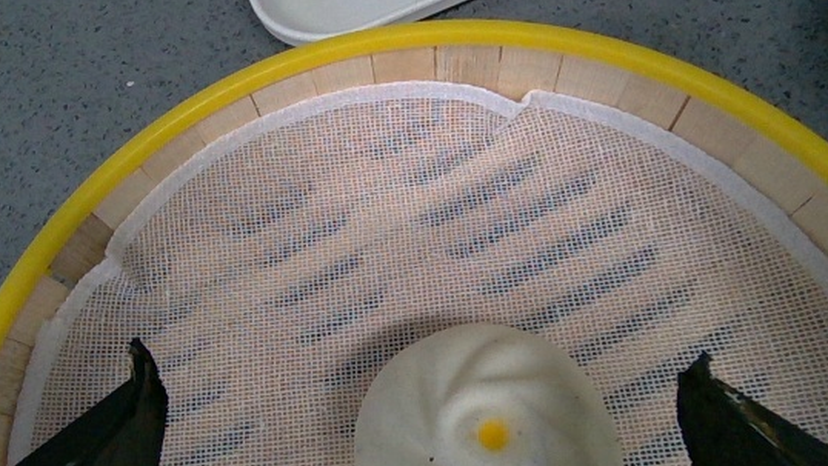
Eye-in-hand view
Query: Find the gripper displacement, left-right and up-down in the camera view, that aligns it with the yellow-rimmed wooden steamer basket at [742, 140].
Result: 82 millimeters right, 22 millimeters up
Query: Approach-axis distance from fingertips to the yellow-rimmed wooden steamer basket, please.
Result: ~63 millimeters
